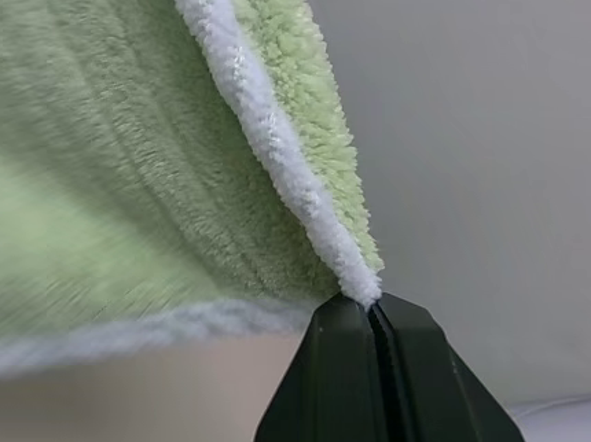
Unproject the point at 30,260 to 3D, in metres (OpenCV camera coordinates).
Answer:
(-0.046, 0.007, 0.094)

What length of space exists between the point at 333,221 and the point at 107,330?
0.045 metres

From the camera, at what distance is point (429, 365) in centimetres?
7.0

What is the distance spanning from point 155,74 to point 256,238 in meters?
0.031

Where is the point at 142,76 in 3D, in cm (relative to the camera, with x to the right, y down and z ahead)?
(-2.4, -2.2, 8.6)

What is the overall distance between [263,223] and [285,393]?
3.4 centimetres

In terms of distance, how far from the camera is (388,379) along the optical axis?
0.072m

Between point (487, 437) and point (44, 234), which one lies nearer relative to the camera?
point (487, 437)

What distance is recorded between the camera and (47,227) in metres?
0.097

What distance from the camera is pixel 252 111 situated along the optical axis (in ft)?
0.247

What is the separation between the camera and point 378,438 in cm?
6.1

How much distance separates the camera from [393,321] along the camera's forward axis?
0.078 m

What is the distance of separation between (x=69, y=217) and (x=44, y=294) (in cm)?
1.5

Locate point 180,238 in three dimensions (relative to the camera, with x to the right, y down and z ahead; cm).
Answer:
(-2.0, 0.3, 9.5)

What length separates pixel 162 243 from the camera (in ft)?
0.319

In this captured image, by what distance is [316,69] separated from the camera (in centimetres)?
8.6

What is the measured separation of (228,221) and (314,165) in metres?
0.019

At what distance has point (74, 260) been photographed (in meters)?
0.096

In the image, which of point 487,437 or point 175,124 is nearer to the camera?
point 487,437
